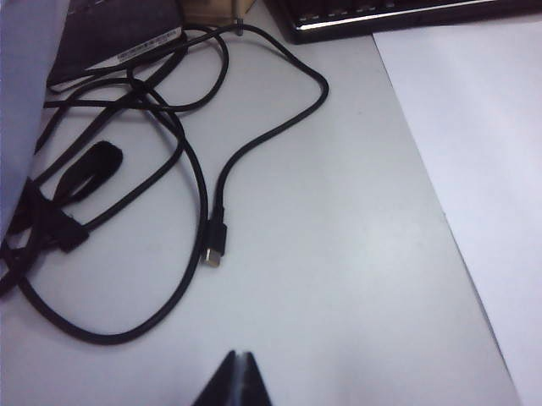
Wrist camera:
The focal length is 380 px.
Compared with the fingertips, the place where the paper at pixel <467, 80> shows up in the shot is higher.
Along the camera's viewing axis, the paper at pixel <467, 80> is 27.8 centimeters out.
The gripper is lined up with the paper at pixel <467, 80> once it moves 14.3 centimeters to the right and 2.2 centimeters up.
